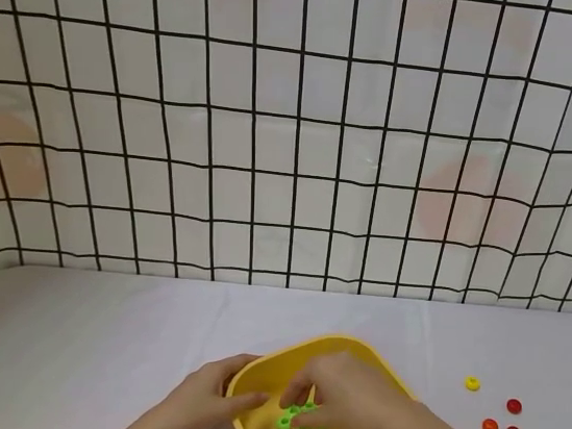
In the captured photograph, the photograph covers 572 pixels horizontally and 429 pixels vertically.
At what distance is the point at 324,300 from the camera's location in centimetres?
72.2

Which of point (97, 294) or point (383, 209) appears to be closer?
point (383, 209)

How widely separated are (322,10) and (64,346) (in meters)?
0.516

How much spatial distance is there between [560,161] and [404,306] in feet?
1.012

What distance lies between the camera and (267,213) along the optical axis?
0.681 metres

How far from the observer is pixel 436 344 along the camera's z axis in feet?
2.100

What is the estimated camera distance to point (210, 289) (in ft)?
2.413

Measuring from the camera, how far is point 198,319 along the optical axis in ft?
2.269

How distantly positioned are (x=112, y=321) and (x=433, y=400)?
407mm

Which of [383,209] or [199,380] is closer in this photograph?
[199,380]

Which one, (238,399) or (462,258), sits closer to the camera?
(238,399)

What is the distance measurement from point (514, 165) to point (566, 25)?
0.188 m

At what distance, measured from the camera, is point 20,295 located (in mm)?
735

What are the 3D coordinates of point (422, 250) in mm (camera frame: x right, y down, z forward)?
(185, 56, 674)

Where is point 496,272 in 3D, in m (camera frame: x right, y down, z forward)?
(0.291, 0.092, 0.666)

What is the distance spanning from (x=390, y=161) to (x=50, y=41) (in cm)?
40.1

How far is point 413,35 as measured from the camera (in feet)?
1.703

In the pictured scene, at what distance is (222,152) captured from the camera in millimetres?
643

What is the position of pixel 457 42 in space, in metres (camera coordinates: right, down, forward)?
(0.184, -0.210, 0.515)

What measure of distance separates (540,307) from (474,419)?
0.808 feet

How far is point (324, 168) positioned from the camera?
2.068 feet

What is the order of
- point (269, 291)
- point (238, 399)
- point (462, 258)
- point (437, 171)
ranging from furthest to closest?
point (269, 291)
point (462, 258)
point (437, 171)
point (238, 399)

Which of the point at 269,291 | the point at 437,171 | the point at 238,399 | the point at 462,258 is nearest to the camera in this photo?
the point at 238,399
